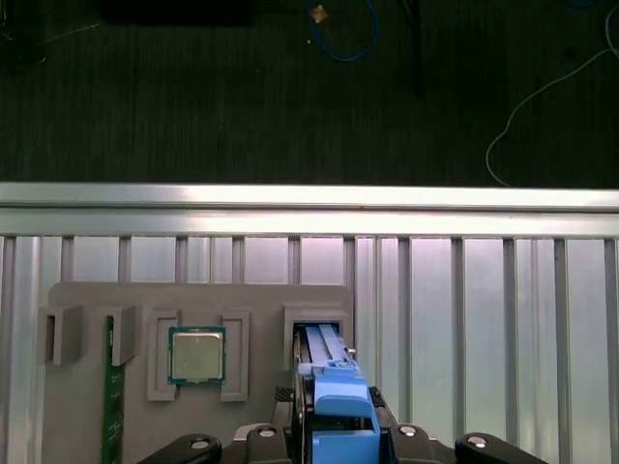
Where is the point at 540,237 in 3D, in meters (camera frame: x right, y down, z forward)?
(0.174, 0.001, 0.286)

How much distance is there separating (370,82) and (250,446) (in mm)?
1141

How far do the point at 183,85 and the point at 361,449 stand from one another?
1141 mm

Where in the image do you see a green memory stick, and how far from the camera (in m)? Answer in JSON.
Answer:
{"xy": [112, 407], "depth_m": 0.240}

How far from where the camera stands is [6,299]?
25.9cm

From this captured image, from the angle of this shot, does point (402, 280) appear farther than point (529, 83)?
No

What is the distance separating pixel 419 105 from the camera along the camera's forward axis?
111.4cm

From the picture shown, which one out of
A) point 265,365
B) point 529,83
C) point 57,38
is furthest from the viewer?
point 529,83

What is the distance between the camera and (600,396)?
28.1 centimetres

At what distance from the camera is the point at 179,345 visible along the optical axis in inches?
9.73

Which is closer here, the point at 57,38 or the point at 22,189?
the point at 22,189

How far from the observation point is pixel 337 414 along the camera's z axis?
0.115 m

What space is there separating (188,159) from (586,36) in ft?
4.168

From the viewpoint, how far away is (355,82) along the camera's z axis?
110.4 centimetres

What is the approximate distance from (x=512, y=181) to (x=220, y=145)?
0.857m

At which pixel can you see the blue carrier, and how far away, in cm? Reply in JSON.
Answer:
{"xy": [334, 391], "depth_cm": 11.9}

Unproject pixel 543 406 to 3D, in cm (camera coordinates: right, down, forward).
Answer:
(17.2, 12.6, 27.9)

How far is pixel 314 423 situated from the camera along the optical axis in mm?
117

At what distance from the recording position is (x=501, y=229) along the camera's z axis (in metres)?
0.284

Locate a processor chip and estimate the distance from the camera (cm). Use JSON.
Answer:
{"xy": [198, 355], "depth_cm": 24.7}
